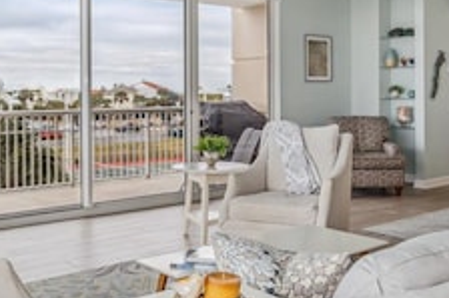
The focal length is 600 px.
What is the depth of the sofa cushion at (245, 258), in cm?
161.5
